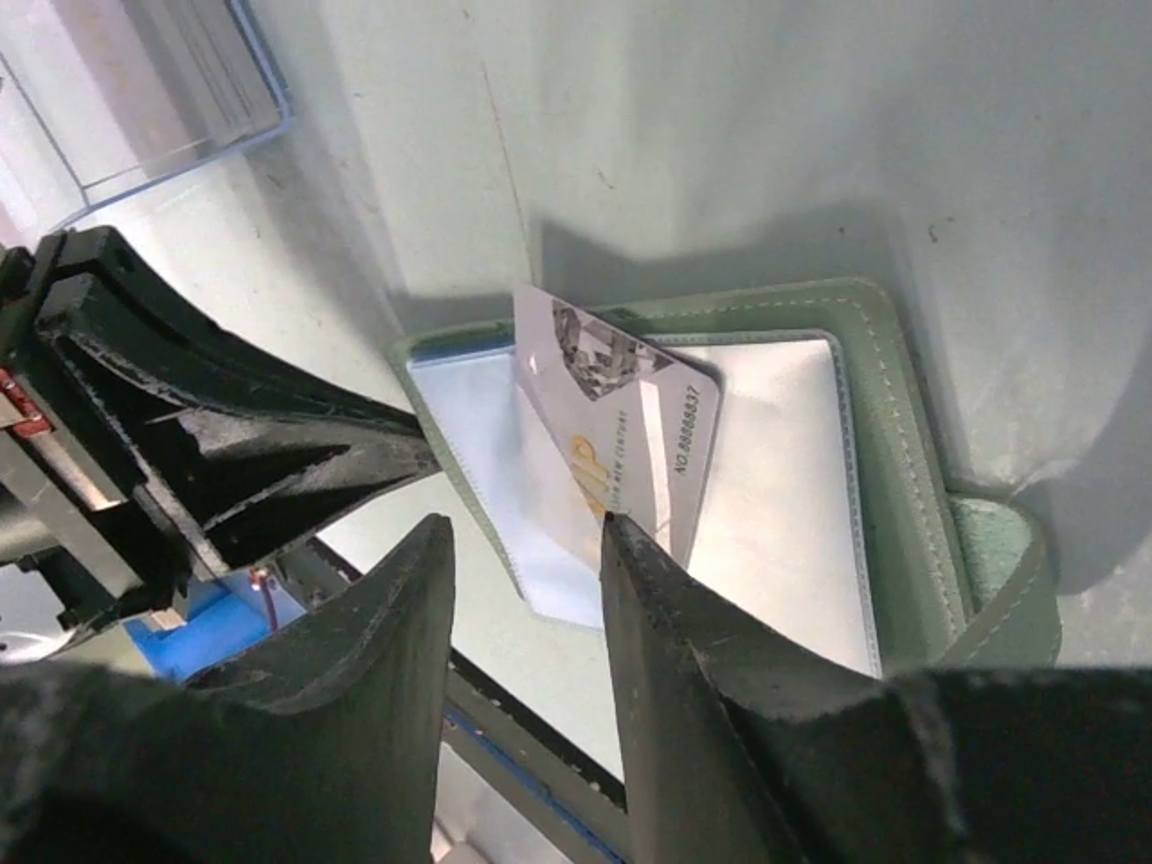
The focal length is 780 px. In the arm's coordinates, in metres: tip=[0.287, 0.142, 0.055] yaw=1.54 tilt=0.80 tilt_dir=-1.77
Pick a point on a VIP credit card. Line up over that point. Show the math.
VIP credit card: pixel (621, 400)
Where the gripper would land: (662, 421)
Gap right in the image: about -0.011 m
Gap up in the image: about 0.000 m
Image right, in the arm's axes = (cos(yaw), sin(yaw)) = (cos(1.54), sin(1.54)) = (0.031, 1.000)
Image up, in the arm's axes = (-sin(yaw), cos(yaw)) = (-1.000, 0.031)
Move = gap right * image right + gap up * image up = -0.011 * (0.031, 1.000) + 0.000 * (-1.000, 0.031) = (0.000, -0.011) m
Target = tip + move = (0.287, 0.142) + (0.000, -0.011) = (0.287, 0.131) m
Distance to move = sqrt(0.000^2 + (-0.011)^2) = 0.011 m
Lined up already (within 0.02 m)? 0.011 < 0.02, so yes
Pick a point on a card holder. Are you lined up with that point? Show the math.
Card holder: pixel (960, 580)
Where the gripper would land: (662, 421)
Gap right in the image: about 0.065 m
Gap up in the image: about 0.001 m
Image right, in the arm's axes = (cos(yaw), sin(yaw)) = (cos(1.54), sin(1.54)) = (0.031, 1.000)
Image up, in the arm's axes = (-sin(yaw), cos(yaw)) = (-1.000, 0.031)
Move = gap right * image right + gap up * image up = 0.065 * (0.031, 1.000) + 0.001 * (-1.000, 0.031) = (0.001, 0.065) m
Target = tip + move = (0.287, 0.142) + (0.001, 0.065) = (0.288, 0.207) m
Distance to move = sqrt(0.001^2 + 0.065^2) = 0.065 m
Lined up (within 0.02 m)? 0.065 >= 0.02, so no
